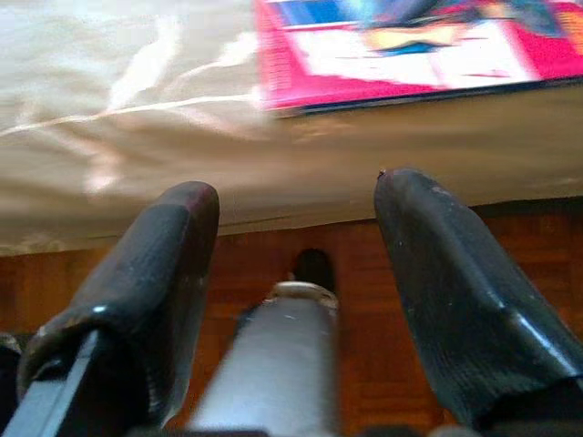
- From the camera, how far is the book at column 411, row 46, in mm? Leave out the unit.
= 217
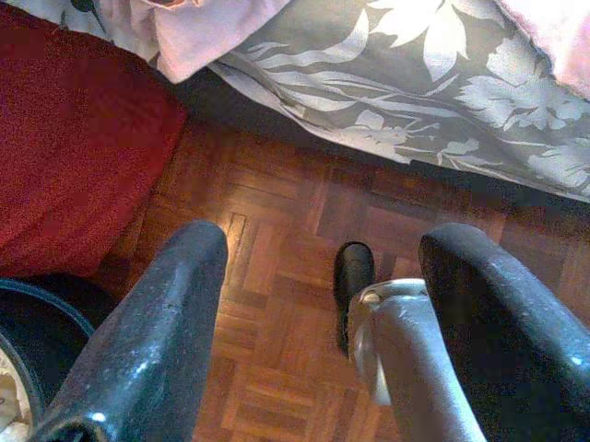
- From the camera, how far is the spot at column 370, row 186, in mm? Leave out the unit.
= 656
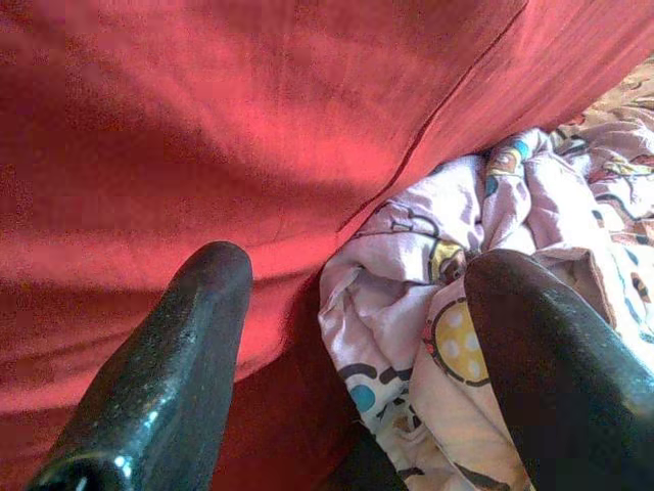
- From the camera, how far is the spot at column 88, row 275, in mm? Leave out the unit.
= 130
